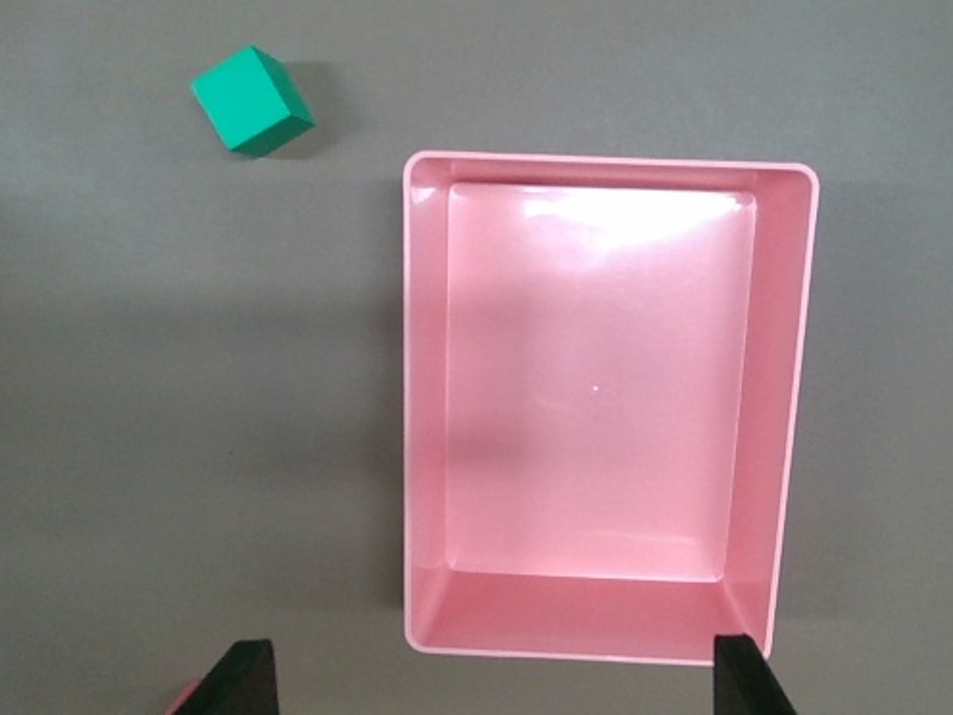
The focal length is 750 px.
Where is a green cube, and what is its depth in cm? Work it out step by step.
Location: (256, 108)
Edges: (227, 61), (278, 146)
Span in pixels = √((278 - 227)² + (146 - 61)²) = 99 px
True span ≈ 6.0 cm
Depth = focal length × true span / span in pixels = 750 × 6.0 / 99 = 45.5 cm
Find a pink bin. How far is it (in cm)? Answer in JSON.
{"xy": [606, 306], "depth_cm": 53.9}
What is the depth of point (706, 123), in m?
0.511
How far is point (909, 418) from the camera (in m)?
0.547
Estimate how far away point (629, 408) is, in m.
0.554
